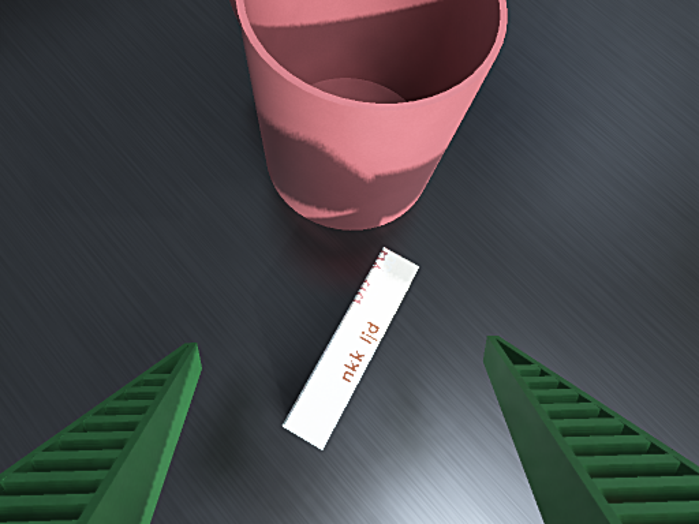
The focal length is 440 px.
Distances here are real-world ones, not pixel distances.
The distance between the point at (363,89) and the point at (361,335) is 0.142 m.
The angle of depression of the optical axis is 72°.
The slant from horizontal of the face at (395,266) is 0°.
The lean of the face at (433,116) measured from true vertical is 0°.
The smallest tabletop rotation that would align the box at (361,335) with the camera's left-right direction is 61°.
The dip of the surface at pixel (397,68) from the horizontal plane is 90°.
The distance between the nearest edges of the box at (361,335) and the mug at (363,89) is 0.024 m.
